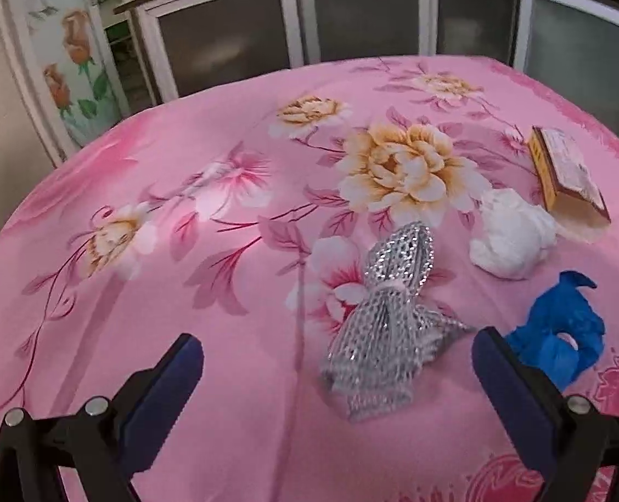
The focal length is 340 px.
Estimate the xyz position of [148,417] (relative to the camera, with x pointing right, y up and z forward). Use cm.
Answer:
(-4.3, -4.3, 7.3)

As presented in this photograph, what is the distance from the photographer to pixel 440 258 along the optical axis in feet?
0.678

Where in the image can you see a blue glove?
(560,331)

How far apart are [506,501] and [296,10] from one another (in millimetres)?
1092

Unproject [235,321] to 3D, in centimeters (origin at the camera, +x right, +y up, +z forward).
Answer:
(-4.4, -4.1, 19.2)

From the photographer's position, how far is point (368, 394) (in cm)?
13.3

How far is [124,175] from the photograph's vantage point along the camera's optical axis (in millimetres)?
318

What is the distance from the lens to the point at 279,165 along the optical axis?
0.287 metres

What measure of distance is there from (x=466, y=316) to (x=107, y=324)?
0.225 m

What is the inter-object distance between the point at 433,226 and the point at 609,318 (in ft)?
0.472

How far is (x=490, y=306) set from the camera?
177 mm

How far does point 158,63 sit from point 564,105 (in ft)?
3.265

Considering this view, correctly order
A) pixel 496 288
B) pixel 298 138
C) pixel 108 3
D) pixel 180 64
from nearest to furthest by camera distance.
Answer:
pixel 496 288 < pixel 298 138 < pixel 180 64 < pixel 108 3

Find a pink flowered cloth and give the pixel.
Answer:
[238,285]

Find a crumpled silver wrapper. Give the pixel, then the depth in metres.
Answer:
(389, 334), 0.141 metres

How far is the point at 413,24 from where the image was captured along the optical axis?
923 millimetres

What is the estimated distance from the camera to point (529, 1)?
0.822 m

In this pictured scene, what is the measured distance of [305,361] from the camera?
171mm

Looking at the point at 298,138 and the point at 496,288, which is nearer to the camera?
the point at 496,288

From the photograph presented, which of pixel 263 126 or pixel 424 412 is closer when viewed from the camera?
pixel 424 412
